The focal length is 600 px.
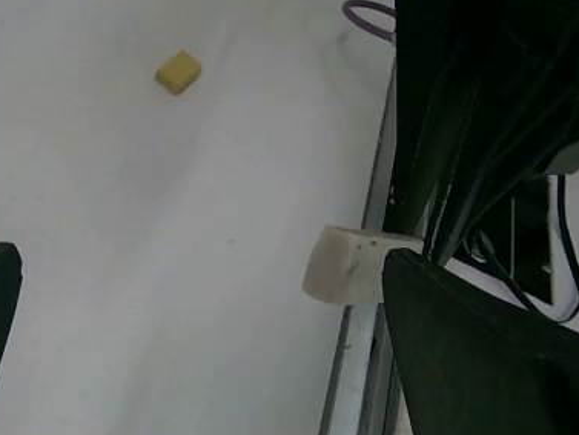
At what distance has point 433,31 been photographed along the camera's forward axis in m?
0.187

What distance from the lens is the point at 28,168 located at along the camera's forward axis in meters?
0.374

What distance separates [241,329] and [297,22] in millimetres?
304

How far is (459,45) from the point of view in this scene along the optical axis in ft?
0.628

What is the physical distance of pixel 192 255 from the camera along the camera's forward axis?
15.70 inches

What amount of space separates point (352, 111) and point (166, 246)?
222mm

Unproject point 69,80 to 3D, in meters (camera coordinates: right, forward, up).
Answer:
(-0.160, 0.419, 0.100)

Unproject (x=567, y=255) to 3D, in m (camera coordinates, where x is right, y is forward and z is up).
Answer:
(0.241, 0.555, -0.033)

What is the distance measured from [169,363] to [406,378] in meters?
0.250

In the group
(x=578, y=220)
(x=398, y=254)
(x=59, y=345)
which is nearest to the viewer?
(x=398, y=254)

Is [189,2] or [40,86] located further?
[189,2]

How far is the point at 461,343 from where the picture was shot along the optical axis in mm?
105

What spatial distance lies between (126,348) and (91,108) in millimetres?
175

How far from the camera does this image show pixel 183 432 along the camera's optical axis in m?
0.345

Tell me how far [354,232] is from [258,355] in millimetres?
223

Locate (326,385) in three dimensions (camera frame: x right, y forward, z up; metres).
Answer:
(0.023, 0.399, -0.108)

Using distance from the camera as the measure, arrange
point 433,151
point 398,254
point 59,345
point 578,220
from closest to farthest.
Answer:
point 398,254, point 433,151, point 59,345, point 578,220

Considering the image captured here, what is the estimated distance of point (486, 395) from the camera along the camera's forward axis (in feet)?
0.316

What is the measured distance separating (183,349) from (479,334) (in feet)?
0.957

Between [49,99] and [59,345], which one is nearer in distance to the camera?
[59,345]

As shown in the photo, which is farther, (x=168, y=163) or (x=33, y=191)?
(x=168, y=163)

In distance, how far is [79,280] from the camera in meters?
0.357

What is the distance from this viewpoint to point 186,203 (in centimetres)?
41.5
